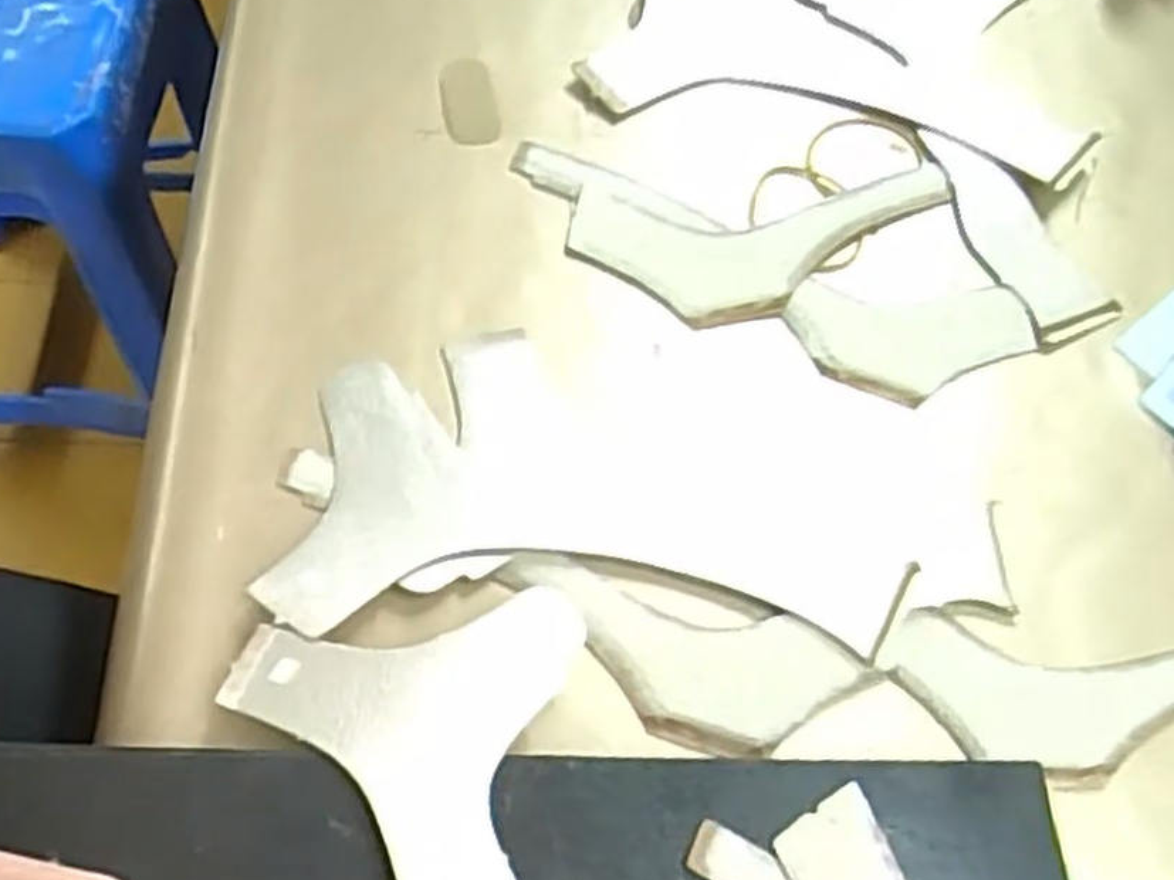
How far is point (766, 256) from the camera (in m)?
0.40
